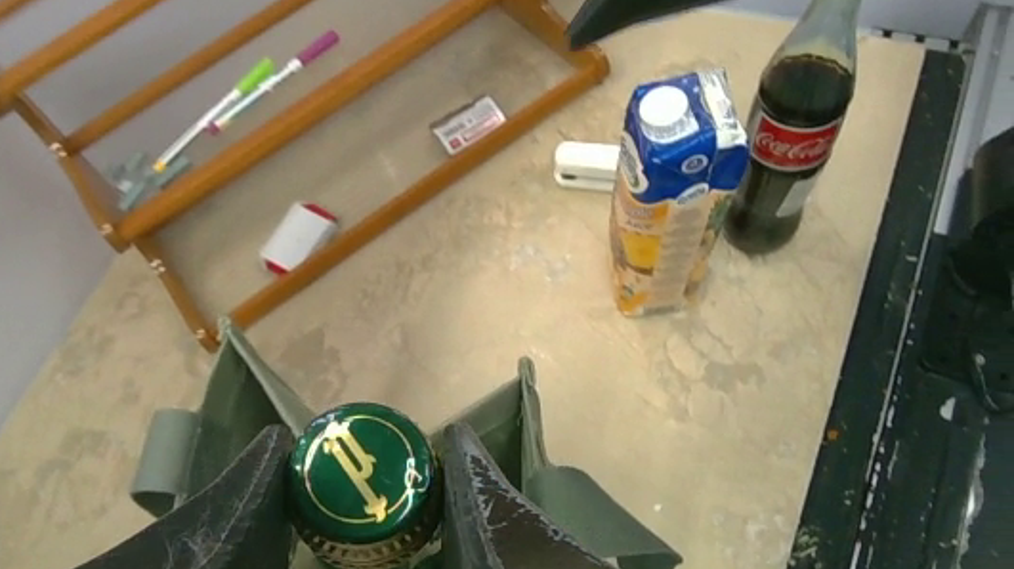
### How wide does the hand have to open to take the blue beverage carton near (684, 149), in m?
0.074 m

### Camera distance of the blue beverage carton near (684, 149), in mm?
453 mm

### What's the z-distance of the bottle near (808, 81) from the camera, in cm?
49.9 cm

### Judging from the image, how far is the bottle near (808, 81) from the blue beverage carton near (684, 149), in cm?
12.6 cm

